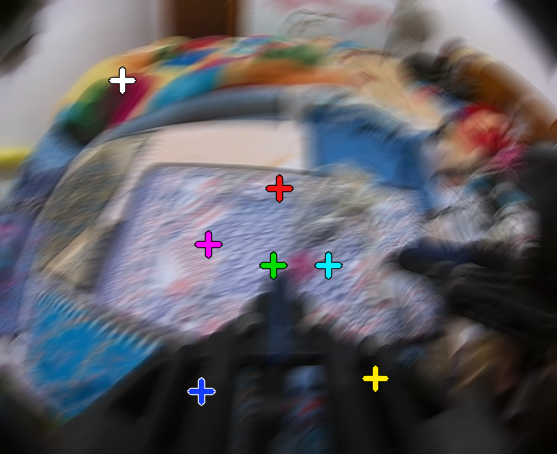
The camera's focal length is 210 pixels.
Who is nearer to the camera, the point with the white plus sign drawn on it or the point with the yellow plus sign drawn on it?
The point with the yellow plus sign drawn on it.
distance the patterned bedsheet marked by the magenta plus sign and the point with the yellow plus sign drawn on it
0.155 meters.
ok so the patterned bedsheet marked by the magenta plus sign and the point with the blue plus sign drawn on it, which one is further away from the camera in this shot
The patterned bedsheet marked by the magenta plus sign.
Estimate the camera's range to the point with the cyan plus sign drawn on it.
0.172 meters.
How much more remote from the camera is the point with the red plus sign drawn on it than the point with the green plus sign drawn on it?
0.043 meters.
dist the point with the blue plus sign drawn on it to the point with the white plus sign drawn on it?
0.638 meters.
